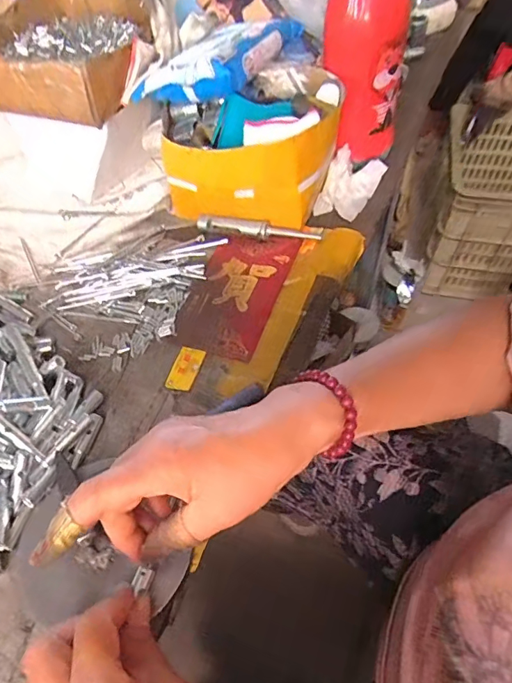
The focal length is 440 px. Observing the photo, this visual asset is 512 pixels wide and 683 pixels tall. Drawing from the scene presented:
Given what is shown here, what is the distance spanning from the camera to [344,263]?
1.521ft

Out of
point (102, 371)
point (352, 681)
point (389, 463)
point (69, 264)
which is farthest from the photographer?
point (352, 681)

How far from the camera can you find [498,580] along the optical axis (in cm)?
26.7

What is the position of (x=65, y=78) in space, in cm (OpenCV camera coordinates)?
(-19.1, -25.3, 46.0)

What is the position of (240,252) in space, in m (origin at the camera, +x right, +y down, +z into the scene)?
(-0.020, -0.090, 0.488)

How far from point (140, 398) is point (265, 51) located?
1.229 feet

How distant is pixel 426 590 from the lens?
34.9cm

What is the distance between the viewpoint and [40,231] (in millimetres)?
538

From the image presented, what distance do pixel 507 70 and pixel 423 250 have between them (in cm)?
38.3

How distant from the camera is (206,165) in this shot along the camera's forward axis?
0.451 m

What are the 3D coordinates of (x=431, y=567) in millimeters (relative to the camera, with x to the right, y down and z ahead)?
(143, 189, 356)

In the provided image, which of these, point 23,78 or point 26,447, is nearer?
point 26,447

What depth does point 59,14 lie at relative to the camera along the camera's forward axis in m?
0.587

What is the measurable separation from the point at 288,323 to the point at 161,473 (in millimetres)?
222

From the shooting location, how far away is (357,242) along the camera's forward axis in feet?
1.605

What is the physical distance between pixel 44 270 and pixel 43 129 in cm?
19.6

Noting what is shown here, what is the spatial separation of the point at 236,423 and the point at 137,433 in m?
0.135

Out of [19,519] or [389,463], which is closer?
[19,519]

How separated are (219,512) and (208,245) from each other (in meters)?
0.320

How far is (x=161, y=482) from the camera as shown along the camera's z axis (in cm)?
23.3

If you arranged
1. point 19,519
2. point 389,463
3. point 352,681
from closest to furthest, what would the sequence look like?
point 19,519 → point 389,463 → point 352,681

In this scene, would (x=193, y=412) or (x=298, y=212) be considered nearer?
(x=193, y=412)

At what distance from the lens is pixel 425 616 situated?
34.1cm
